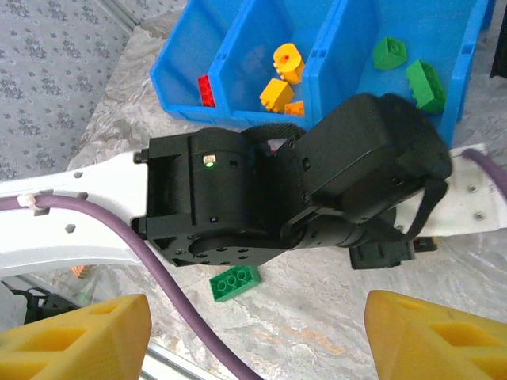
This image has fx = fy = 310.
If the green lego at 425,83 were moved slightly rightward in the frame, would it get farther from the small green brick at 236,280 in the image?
Yes
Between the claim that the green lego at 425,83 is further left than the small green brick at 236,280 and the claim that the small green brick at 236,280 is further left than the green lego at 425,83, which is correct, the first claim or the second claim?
The second claim
